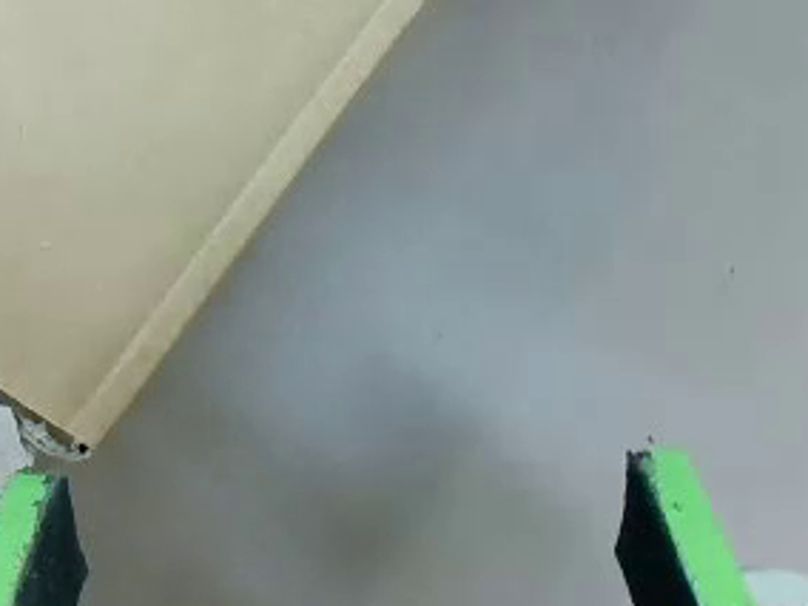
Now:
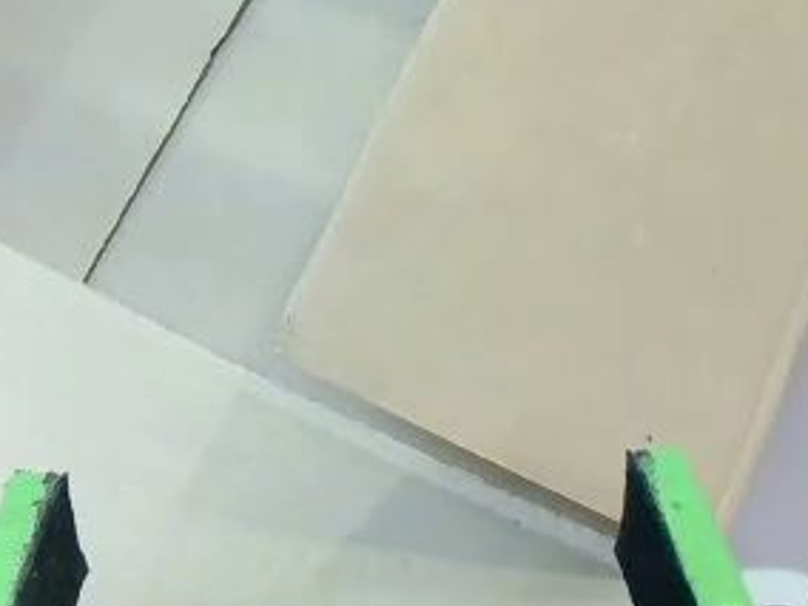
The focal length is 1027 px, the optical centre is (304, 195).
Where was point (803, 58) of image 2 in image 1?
out of view
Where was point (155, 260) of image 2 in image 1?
out of view
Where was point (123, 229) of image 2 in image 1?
out of view
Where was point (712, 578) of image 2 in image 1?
on the gripper
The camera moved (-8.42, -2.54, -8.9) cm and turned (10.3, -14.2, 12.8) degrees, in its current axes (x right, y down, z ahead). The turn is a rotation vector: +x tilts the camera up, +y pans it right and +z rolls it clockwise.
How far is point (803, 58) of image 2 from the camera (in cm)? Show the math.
Match in image 1: out of view, so can't triangulate
Estimated depth ≈ 25.0 cm
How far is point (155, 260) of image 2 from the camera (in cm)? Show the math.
Match in image 1: out of view, so can't triangulate
Estimated depth ≈ 38.2 cm
